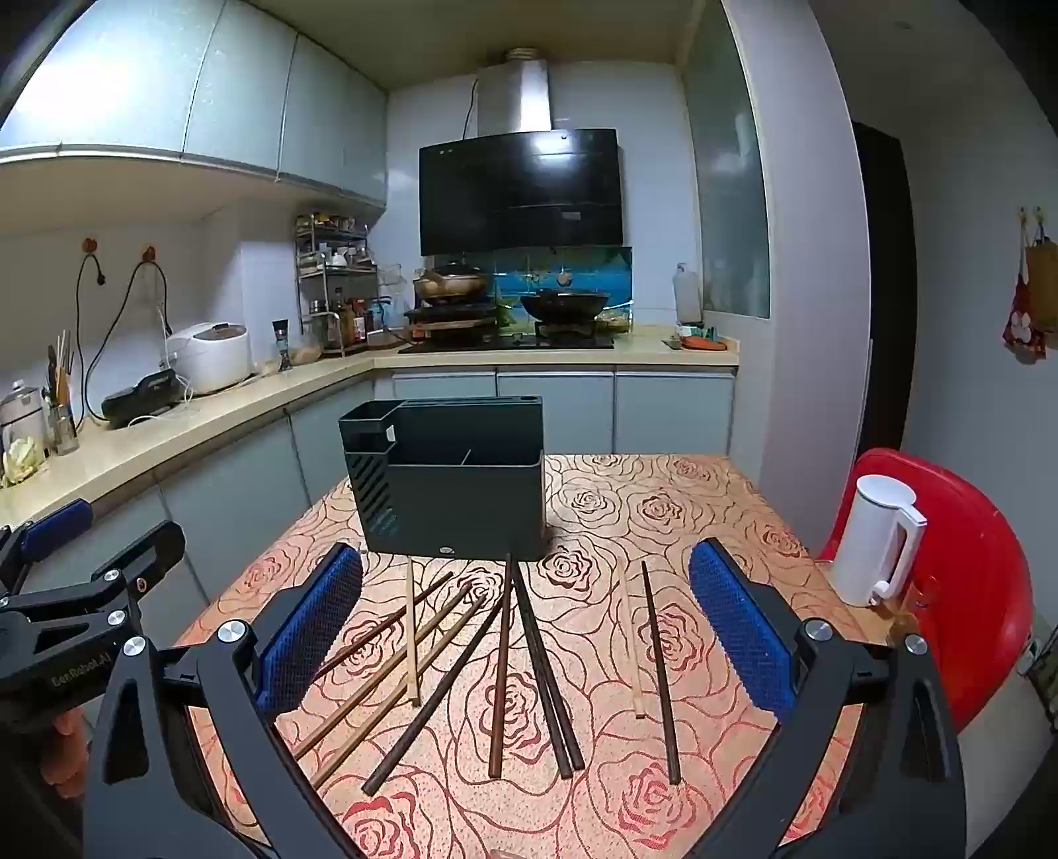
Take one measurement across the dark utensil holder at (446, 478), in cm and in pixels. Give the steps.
Physical size ≈ 17.2 cm
Edge pixels: (440, 400), (444, 556)
Size in the image = √((444 - 440)² + (556 - 400)²) = 156 px
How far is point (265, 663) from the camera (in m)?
0.061
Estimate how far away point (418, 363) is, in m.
1.295
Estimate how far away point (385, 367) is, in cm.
131.3
